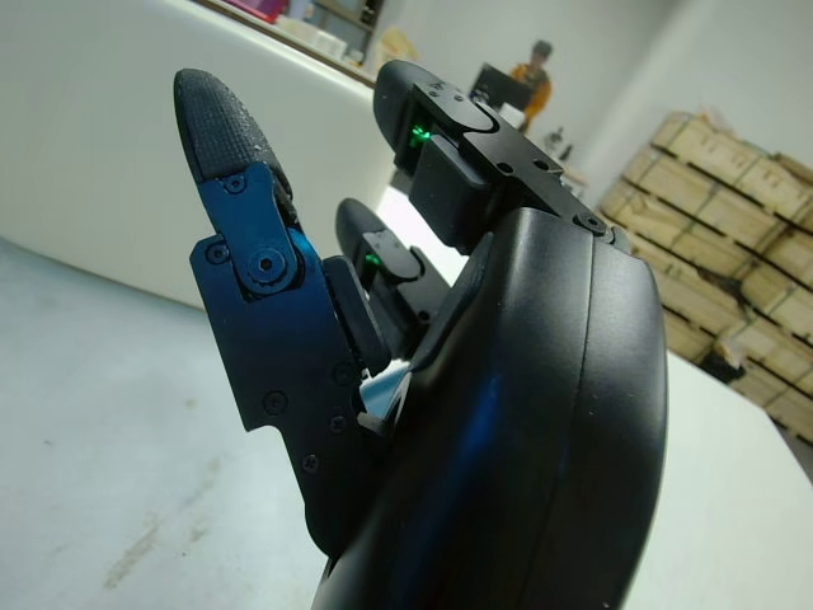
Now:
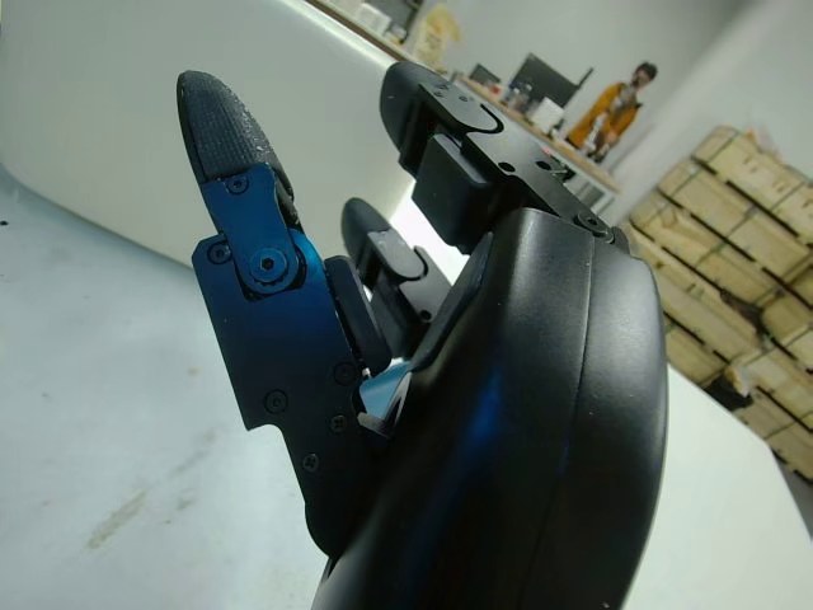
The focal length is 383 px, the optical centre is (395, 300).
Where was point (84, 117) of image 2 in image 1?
[59, 166]
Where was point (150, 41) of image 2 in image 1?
[118, 86]
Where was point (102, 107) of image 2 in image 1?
[76, 155]
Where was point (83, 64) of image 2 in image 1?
[54, 115]
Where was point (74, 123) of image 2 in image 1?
[49, 174]
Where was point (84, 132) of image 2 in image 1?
[60, 181]
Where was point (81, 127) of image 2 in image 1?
[57, 176]
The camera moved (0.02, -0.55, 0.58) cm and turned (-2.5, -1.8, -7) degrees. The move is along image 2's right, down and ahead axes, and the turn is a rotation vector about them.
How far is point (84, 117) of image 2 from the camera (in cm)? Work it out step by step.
Same point in image 1: (59, 166)
Lens distortion: small
Corrected for the turn = (59, 166) rotated by (2.5, 1.8, 7) degrees = (93, 112)
Shift in x = 93 - 84 = 9 px, too small to triangulate
Estimated depth: about 21.1 cm
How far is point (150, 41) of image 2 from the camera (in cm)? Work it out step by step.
Same point in image 1: (118, 86)
Lens distortion: small
Corrected for the turn = (118, 86) rotated by (2.5, 1.8, 7) degrees = (158, 36)
Shift in x = 158 - 150 = 8 px, too small to triangulate
Estimated depth: about 18.7 cm
